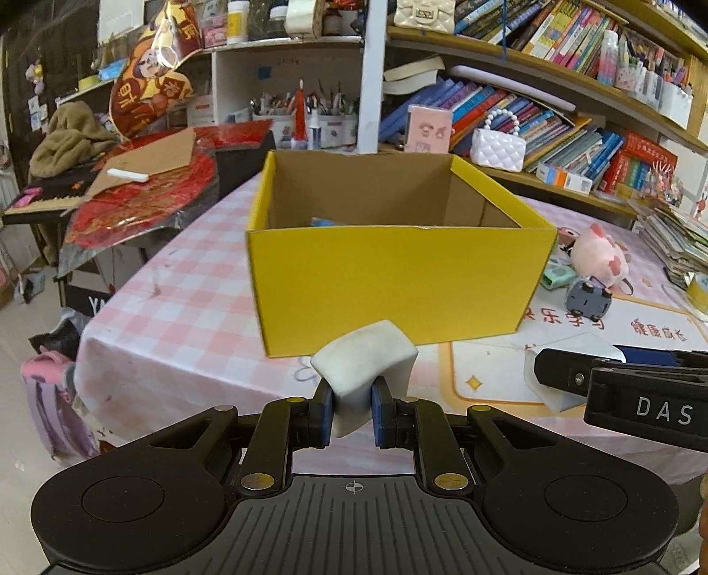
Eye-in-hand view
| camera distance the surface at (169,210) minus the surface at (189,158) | -0.11 meters. |
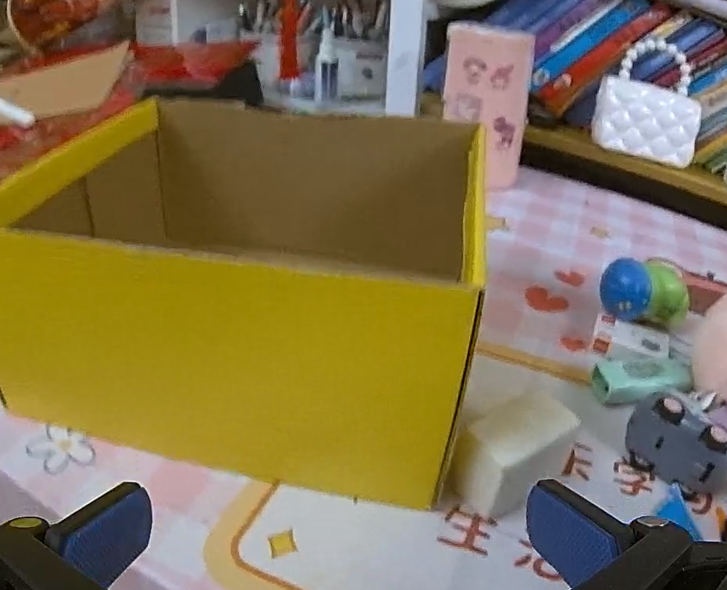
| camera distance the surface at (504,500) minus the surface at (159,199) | -0.19 meters. |
